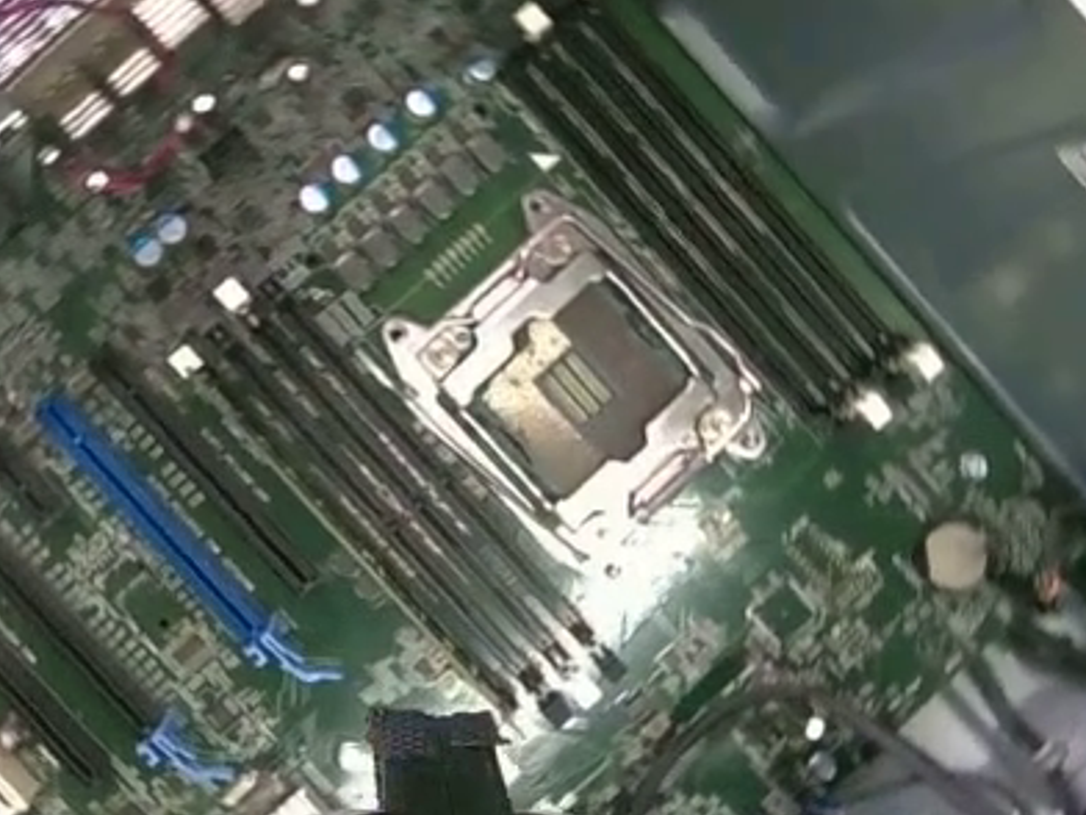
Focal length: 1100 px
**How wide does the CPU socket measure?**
8.3 cm

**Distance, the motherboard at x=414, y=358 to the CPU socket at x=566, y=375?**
4.6 cm

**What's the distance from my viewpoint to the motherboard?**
32.1 cm

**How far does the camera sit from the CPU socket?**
32.4 cm

